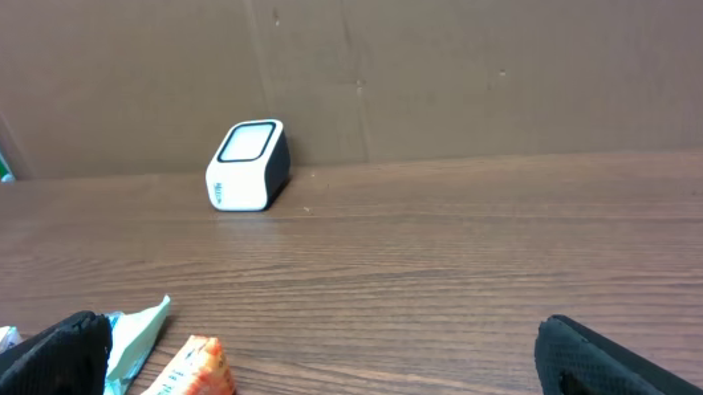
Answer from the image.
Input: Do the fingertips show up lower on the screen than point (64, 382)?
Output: no
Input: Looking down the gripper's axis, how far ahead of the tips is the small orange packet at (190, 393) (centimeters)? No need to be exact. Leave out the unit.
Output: 11
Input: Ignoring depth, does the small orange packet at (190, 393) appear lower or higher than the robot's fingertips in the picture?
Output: lower
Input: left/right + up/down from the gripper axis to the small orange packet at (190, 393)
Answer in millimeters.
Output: left 89, down 161
